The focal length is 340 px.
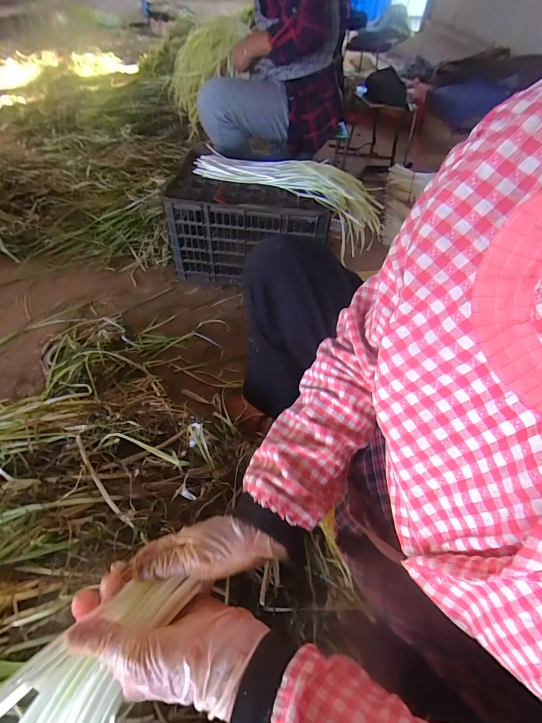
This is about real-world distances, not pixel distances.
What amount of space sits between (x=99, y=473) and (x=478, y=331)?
50.5 centimetres

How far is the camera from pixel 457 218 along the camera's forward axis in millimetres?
193

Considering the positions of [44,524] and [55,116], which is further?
[55,116]

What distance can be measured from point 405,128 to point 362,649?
2219mm

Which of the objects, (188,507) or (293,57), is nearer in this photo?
(188,507)

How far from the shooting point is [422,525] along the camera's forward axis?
0.803ft

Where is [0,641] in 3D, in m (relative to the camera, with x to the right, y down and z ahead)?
(-0.292, 0.302, 0.366)

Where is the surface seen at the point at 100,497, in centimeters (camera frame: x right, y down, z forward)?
(-24.1, 19.2, 47.9)

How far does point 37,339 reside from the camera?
36.67 inches

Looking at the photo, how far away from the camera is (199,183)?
3.358 ft

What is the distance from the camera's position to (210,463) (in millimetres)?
526

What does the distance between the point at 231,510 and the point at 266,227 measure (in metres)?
0.764

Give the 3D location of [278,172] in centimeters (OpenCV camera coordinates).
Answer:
(2.3, -58.4, 104.9)

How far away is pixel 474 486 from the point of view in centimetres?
21.4

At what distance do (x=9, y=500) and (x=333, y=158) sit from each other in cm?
208.6

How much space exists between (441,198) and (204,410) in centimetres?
69.9

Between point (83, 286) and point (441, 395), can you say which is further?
point (83, 286)

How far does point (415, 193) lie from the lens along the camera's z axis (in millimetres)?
1438

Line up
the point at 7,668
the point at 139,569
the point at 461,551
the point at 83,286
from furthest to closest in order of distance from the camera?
the point at 83,286, the point at 7,668, the point at 139,569, the point at 461,551

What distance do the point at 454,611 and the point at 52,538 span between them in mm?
451

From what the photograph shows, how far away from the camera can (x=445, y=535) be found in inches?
9.30

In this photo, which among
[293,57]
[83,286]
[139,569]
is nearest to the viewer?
[139,569]

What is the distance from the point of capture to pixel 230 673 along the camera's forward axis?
0.235 meters
